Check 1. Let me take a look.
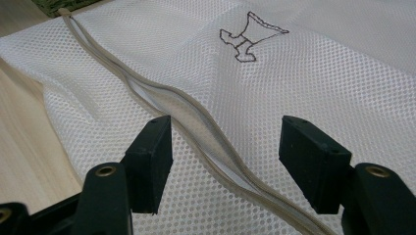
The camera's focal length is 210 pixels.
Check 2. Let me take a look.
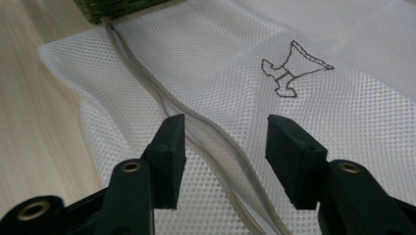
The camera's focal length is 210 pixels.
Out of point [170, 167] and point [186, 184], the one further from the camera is point [186, 184].
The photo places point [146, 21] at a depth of 10.5 inches.
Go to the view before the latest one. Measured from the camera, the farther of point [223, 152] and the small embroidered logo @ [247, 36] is the small embroidered logo @ [247, 36].
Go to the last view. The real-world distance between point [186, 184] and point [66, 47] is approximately 7.6 inches.
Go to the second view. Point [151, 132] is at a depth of 7.1 inches.
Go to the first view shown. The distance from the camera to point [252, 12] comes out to 9.4 inches.
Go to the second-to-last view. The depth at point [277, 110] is 7.3 inches.
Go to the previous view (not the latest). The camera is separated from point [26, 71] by 7.6 inches.
